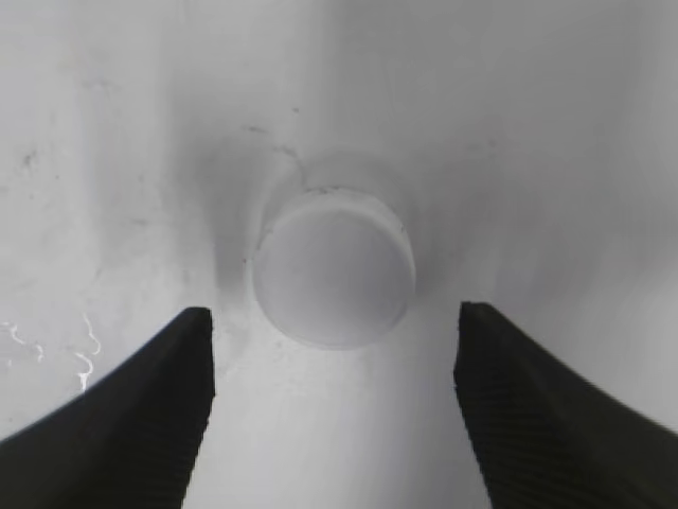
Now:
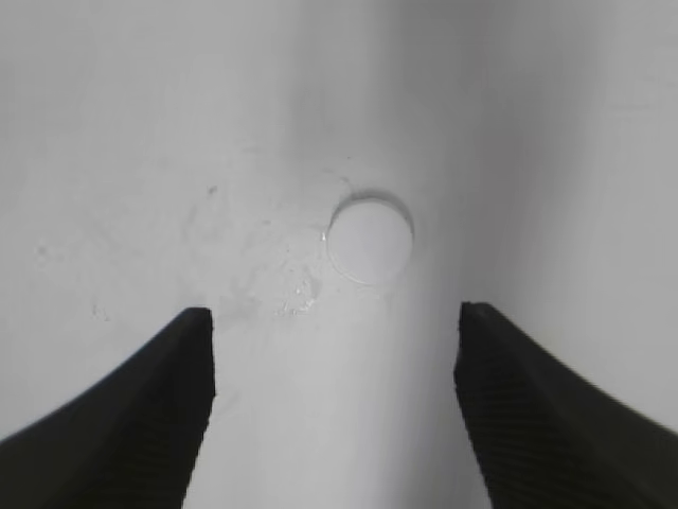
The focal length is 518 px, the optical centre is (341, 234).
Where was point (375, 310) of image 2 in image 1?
[344, 379]
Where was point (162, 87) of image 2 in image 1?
out of view
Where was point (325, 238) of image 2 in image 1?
[252, 259]
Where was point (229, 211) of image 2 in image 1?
[68, 204]
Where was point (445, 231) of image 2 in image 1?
[477, 255]
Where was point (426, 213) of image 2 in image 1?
[444, 221]
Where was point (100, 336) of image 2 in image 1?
out of view
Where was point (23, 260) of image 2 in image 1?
out of view
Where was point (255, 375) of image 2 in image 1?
hidden
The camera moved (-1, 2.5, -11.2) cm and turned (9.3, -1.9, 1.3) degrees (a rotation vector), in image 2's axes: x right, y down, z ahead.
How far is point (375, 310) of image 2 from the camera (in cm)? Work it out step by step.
Same point in image 1: (344, 379)
Lens distortion: small
With the camera's turn undone = (344, 379) rotated by (-9.3, 1.9, -1.3) degrees = (366, 475)
Disparity in y = 475 − 310 = 165 px
Pixels from centre = 475 − 234 = 241 px
Depth = (focal length × move down − pixels from centre × move ahead) / disparity = (518 × 2.5 − 241 × (-11.2)) / 165 = (1295 − (-2699.2)) / 165 = 3994.2 / 165 = 24.2 cm
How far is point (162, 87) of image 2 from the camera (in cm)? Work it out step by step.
Same point in image 1: out of view, so can't triangulate
Depth by eye ≈ 23.1 cm
